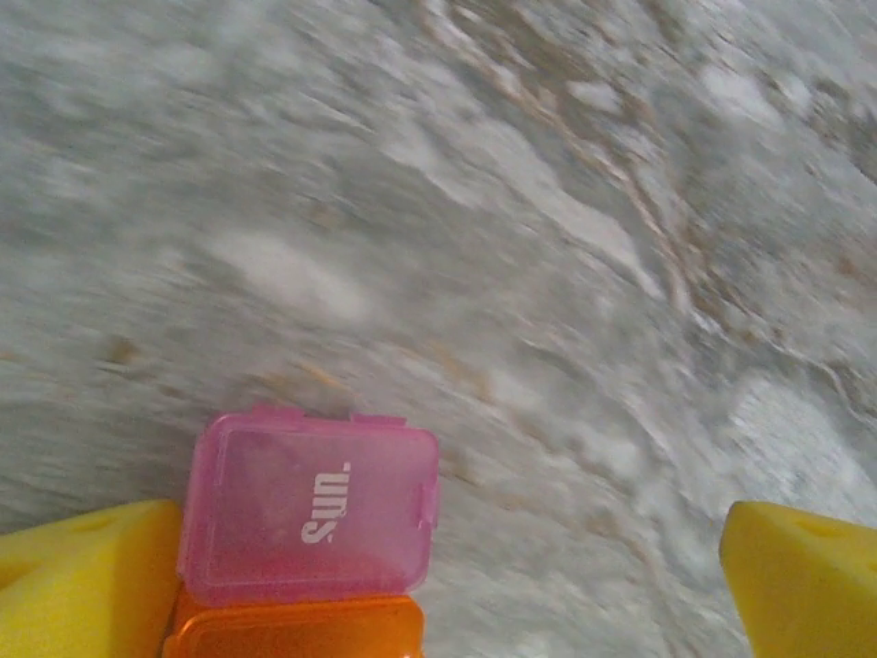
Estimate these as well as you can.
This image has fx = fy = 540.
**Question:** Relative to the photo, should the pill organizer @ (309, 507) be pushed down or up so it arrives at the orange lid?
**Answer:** down

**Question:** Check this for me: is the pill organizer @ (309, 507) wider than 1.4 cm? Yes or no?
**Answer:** yes

